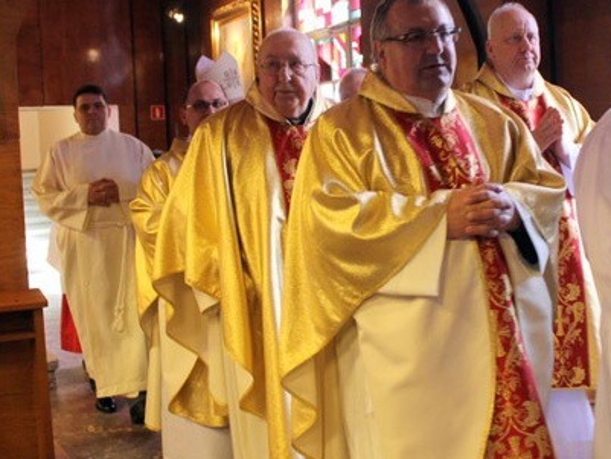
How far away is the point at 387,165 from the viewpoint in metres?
2.94

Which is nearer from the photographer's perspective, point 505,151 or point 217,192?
point 505,151

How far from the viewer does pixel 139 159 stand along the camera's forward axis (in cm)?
658

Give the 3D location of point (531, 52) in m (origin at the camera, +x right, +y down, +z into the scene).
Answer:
(0.95, -0.74, 4.31)

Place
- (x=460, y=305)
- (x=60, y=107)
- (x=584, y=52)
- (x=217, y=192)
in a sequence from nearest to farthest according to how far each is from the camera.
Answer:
(x=460, y=305), (x=217, y=192), (x=584, y=52), (x=60, y=107)

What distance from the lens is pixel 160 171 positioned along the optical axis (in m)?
4.73

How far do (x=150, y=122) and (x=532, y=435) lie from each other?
12723 millimetres

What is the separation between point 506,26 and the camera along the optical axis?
14.0 ft

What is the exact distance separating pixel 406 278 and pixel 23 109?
12.0 metres

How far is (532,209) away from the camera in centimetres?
286

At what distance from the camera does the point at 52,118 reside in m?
13.8

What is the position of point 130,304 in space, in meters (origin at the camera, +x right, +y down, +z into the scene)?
(-0.99, 0.42, 6.08)

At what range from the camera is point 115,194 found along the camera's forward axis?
6104 millimetres

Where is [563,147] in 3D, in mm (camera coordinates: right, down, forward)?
(1037, -331, 4140)

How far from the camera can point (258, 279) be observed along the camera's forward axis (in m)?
3.67

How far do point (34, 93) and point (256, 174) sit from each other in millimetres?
11378

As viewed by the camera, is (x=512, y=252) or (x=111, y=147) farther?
(x=111, y=147)

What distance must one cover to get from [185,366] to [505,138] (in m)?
1.77

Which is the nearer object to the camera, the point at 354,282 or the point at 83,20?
the point at 354,282

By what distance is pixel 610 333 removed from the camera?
2.73 meters

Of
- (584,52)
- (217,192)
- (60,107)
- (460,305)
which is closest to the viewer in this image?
(460,305)

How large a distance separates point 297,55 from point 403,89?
2.79ft

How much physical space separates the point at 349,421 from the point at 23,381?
73.7 inches
